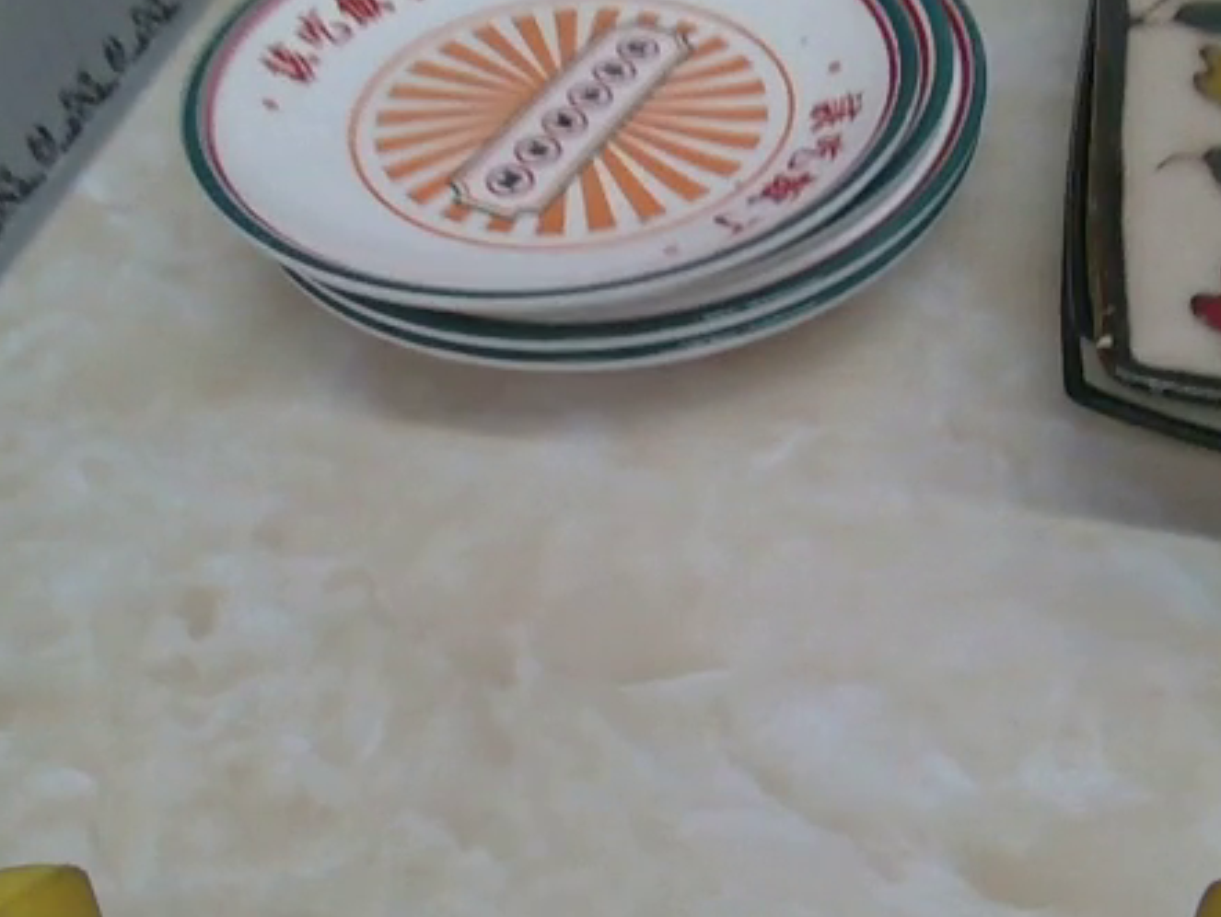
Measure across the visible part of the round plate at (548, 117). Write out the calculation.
Actual size: about 17.4 cm
Edges: (192, 154), (895, 37)
Apparent size = sqrt((895 - 192)^2 + (154 - 37)^2) = 713 px
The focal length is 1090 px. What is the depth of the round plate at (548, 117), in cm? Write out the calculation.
Depth = focal length * actual size / apparent size = 1090 * 17.4 / 713 = 26.6 cm
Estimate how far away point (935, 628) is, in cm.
22.3
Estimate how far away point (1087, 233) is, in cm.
23.1
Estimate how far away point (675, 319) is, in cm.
23.7
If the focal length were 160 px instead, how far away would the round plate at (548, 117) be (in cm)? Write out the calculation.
Depth = focal length * actual size / apparent size = 160 * 17.4 / 713 = 3.9 cm
